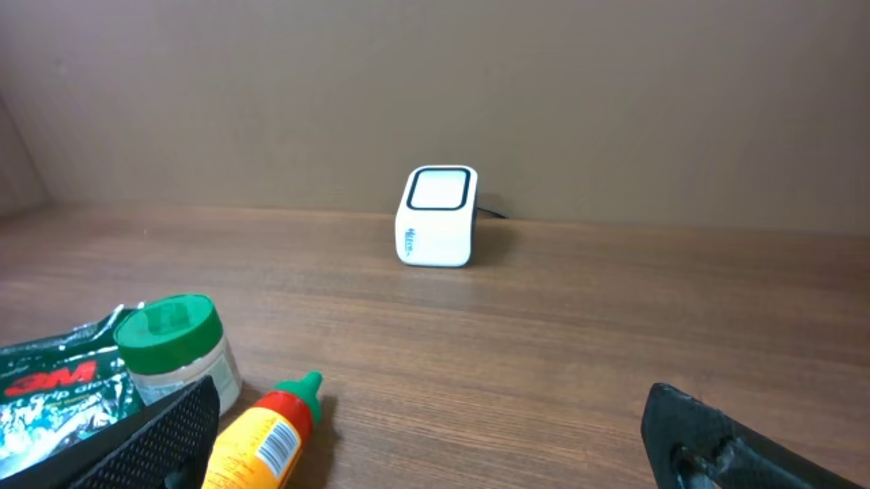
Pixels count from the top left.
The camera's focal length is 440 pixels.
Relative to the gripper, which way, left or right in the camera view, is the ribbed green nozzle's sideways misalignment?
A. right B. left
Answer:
B
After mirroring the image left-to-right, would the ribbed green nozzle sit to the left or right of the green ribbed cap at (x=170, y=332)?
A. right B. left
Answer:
B
